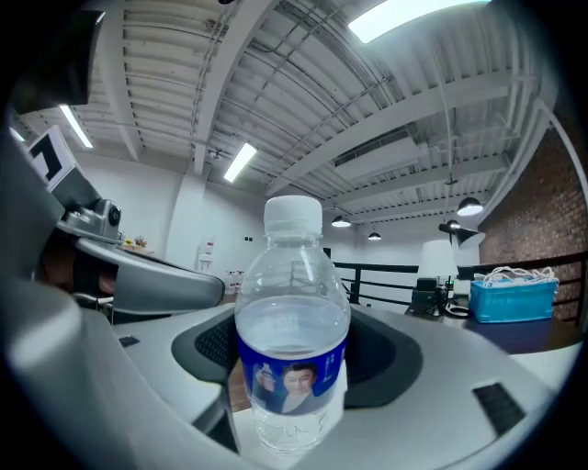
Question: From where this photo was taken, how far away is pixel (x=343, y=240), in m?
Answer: 5.29 m

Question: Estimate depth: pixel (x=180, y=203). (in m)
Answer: 2.35 m

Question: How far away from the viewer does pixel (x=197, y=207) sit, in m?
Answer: 2.57 m

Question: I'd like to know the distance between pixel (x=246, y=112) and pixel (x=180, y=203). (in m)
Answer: 2.16 m

